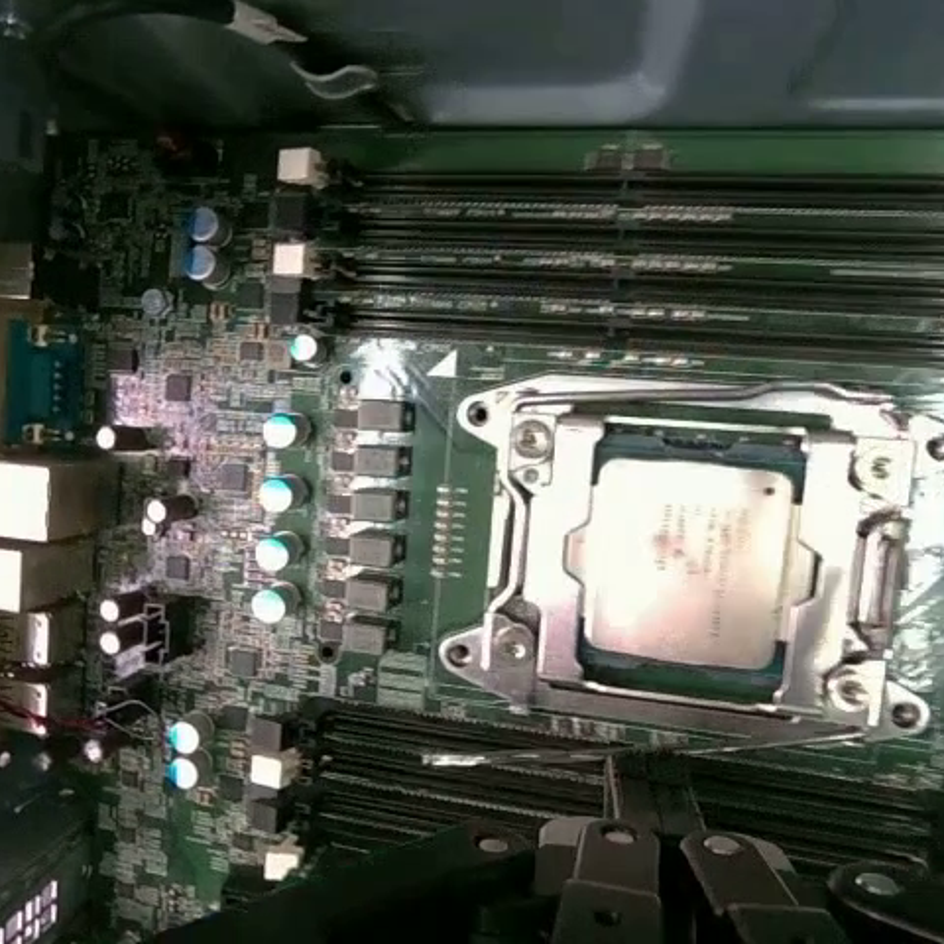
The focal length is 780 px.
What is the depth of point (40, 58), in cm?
13.8
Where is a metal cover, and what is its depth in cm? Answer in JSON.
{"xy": [687, 539], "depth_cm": 16.1}
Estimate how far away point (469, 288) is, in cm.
17.4
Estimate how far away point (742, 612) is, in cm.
16.0
